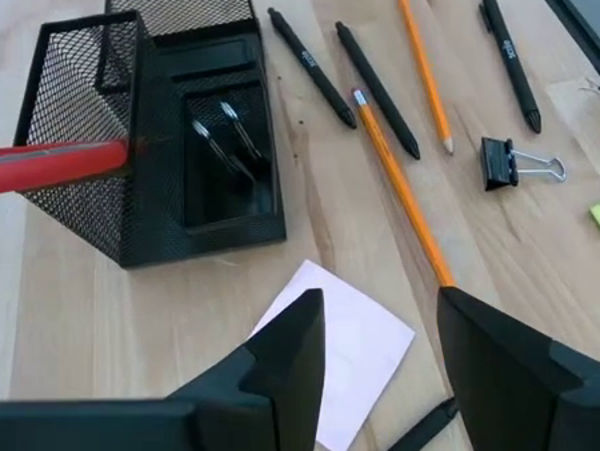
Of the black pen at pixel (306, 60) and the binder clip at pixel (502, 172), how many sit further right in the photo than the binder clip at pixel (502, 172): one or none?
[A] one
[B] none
B
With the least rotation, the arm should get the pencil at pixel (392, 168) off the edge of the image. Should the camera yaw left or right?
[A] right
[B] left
B
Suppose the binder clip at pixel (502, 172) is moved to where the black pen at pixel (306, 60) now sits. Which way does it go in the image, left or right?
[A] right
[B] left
B
